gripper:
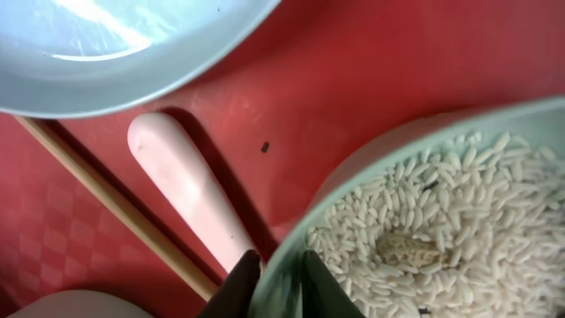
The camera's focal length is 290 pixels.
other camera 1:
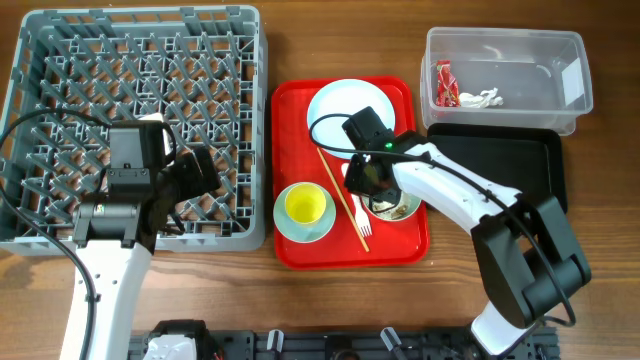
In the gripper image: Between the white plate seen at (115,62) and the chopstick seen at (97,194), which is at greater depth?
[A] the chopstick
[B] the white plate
[A]
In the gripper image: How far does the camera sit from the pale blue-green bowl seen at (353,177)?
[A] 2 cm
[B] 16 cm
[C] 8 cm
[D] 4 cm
[C]
